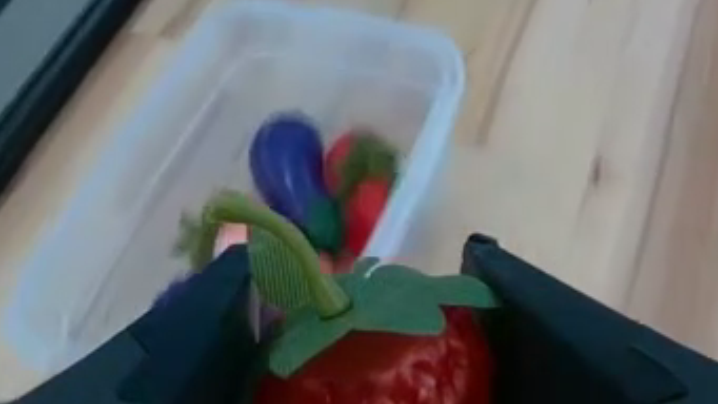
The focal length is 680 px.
the red strawberry at pixel <373, 388> depth from viewpoint: 8.4 centimeters.
lens-to-pixel <327, 104> distance: 31.9 centimeters.
camera-nearest of pixel <573, 320> and pixel <679, 245>: Pixel <573, 320>.
